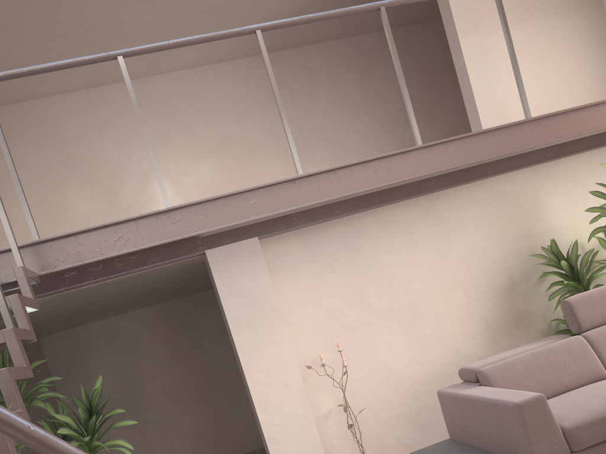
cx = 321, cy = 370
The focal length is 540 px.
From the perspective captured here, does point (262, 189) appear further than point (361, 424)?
No

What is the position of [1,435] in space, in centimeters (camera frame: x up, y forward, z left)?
(-24, 194, 116)

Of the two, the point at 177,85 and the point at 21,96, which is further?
the point at 177,85

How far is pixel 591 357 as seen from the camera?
3561 mm

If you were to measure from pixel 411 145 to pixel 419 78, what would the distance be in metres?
0.78

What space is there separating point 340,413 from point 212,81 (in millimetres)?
3989

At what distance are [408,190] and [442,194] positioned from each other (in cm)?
30

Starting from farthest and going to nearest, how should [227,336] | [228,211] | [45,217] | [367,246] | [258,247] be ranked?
[227,336] > [45,217] > [367,246] > [258,247] > [228,211]

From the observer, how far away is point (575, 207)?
4724mm

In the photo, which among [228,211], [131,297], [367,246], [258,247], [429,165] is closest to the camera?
[228,211]

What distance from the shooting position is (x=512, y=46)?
3774 mm

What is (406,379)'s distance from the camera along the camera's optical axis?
4.44 metres

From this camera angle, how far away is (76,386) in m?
6.14

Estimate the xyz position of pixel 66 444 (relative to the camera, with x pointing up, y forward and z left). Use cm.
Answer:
(-17, 121, 57)

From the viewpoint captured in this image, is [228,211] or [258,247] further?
[258,247]

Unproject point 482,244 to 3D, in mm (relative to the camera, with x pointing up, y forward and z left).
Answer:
(1066, 4543, -1367)

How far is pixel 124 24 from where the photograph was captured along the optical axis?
4.69 m

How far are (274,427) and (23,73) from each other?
271 centimetres

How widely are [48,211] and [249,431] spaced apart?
3.23 m

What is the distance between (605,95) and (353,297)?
3050 mm

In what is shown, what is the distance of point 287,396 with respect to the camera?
4.04m

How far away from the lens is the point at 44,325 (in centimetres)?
518

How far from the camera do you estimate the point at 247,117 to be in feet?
19.3
